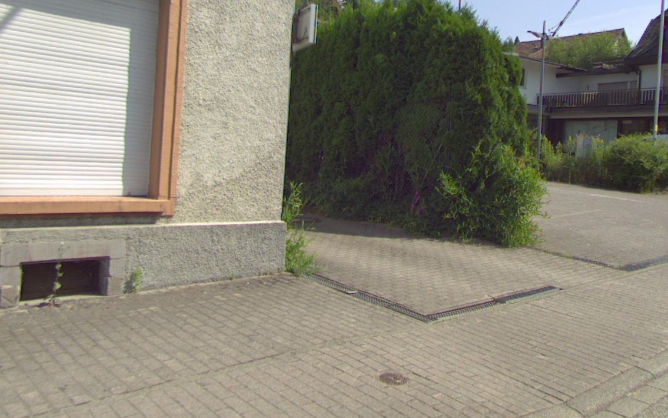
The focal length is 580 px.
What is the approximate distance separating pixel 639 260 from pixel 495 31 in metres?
3.87

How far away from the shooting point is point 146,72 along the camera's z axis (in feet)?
17.6

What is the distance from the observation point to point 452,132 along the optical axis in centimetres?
879

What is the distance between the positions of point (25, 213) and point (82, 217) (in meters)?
0.45

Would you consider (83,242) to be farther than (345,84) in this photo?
No

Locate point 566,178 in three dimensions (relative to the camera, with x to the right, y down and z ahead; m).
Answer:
(8.01, -1.03, 20.06)

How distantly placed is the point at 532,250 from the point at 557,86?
34166 mm

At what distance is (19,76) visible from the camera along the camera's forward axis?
468 cm

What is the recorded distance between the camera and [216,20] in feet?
18.2

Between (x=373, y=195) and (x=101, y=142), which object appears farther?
(x=373, y=195)

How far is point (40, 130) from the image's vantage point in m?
4.85

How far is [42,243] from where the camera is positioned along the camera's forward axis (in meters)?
4.70

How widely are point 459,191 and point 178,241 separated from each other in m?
4.68

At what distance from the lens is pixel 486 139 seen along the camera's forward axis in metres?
8.78

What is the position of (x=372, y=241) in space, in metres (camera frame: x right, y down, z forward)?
(0.54, 0.43, 8.13)

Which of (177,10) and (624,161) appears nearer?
(177,10)

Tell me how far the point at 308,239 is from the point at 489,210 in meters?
2.78

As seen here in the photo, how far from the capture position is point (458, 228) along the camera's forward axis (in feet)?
28.6

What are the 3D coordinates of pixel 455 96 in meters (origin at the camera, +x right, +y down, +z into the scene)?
(1.87, -1.66, 8.86)

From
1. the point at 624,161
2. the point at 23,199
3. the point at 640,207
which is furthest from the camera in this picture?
the point at 624,161

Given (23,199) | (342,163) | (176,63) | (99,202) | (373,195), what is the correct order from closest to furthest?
(23,199)
(99,202)
(176,63)
(373,195)
(342,163)

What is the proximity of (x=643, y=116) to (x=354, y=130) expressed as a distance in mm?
29343

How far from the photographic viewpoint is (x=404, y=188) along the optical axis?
1019 centimetres
